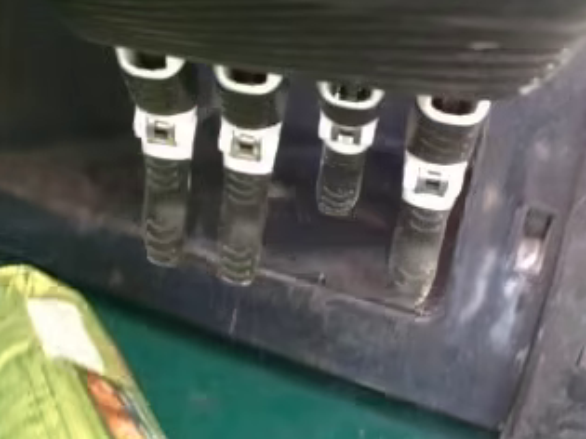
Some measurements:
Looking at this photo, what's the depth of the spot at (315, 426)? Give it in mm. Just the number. 261
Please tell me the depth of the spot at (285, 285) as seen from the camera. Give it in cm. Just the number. 28
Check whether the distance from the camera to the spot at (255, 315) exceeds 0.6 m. No.
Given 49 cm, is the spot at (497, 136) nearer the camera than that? Yes.
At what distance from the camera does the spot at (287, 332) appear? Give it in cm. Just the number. 29
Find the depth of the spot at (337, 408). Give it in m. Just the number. 0.28
